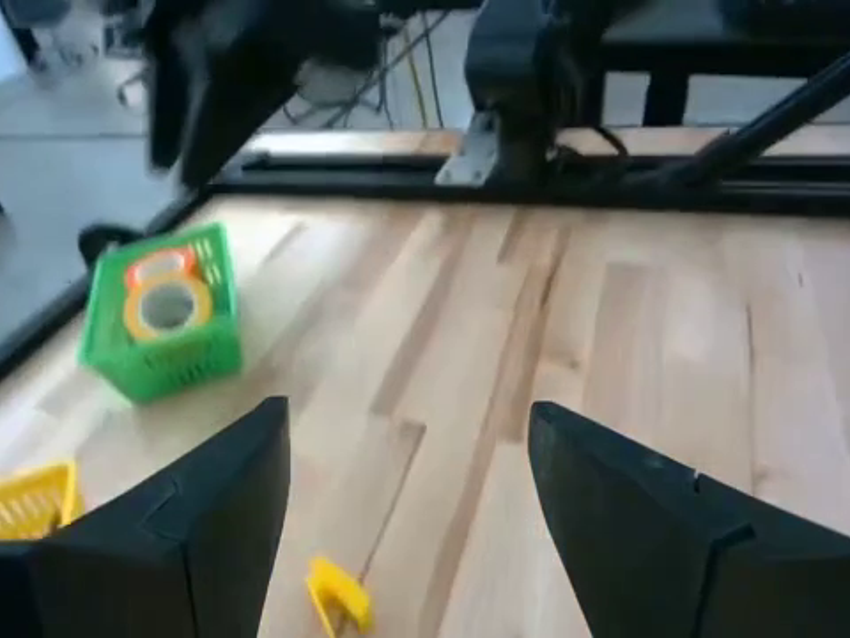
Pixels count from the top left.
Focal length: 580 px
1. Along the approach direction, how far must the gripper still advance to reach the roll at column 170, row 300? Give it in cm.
31.4
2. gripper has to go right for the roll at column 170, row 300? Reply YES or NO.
NO
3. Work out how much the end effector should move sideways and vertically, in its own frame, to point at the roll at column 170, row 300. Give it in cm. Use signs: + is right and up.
-15.3, -7.5
